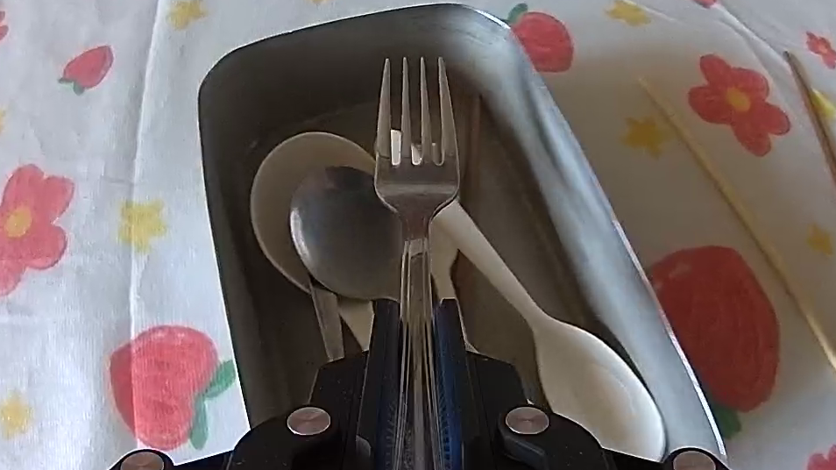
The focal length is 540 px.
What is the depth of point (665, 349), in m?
0.142
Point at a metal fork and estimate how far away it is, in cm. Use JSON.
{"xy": [414, 156], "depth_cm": 16.6}
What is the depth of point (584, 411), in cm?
16.8
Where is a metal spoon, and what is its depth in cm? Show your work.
Position in the image: (340, 231)
Edge pixels: (345, 167), (345, 297)
Apparent span = 297 - 167 = 130 px
Real span ≈ 4.6 cm
Distance = focal length × real span / apparent span = 540 × 4.6 / 130 = 19.1 cm
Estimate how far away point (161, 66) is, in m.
0.261
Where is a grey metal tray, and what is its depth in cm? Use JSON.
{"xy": [535, 167], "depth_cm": 21.2}
